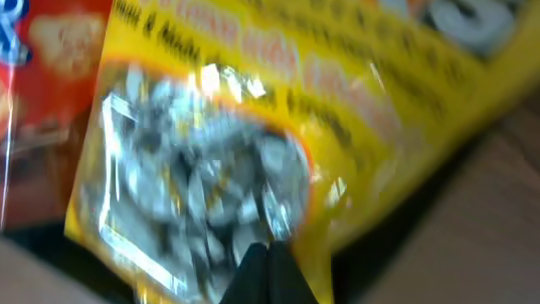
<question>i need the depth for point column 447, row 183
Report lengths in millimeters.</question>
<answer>About 158 mm</answer>
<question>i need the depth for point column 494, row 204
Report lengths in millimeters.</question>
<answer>About 155 mm</answer>
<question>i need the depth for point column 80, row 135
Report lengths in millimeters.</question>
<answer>About 119 mm</answer>
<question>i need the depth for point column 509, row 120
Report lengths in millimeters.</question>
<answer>About 143 mm</answer>
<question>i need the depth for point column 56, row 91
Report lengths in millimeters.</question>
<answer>About 106 mm</answer>
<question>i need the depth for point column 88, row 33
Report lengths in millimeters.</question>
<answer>About 103 mm</answer>
